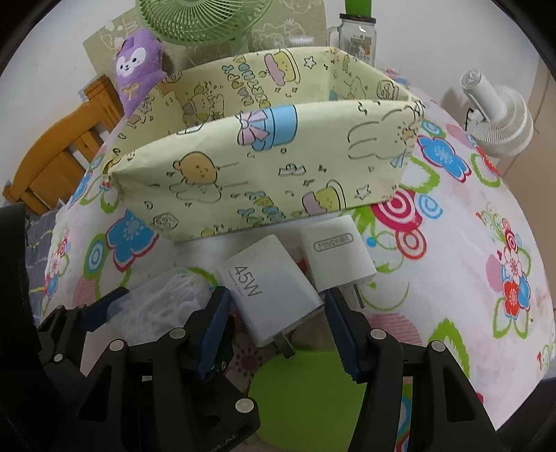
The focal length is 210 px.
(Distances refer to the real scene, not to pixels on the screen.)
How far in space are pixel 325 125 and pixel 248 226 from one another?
9.6cm

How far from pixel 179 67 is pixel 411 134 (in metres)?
0.544

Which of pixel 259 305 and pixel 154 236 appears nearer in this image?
pixel 259 305

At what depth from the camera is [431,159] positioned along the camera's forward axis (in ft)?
0.616

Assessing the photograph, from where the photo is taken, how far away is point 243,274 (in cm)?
12.6

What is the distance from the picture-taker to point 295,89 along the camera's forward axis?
194 mm

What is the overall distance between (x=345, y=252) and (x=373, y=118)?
0.080 m

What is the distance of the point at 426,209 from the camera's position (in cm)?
15.9

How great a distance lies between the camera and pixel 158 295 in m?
0.136

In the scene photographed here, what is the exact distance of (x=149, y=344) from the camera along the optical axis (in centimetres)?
6.9

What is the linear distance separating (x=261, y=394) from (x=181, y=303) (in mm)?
79

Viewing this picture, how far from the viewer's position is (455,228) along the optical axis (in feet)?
0.480

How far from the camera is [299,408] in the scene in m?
0.099

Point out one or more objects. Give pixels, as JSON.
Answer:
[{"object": "green fan", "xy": [197, 21]}, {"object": "white fan", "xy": [500, 118]}]

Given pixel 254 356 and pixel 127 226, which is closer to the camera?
pixel 254 356

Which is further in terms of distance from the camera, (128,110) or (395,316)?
(128,110)

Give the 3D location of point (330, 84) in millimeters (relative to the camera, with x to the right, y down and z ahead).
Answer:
(60, -169, 186)

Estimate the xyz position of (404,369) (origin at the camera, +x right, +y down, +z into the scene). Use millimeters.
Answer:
(50, 51, 60)
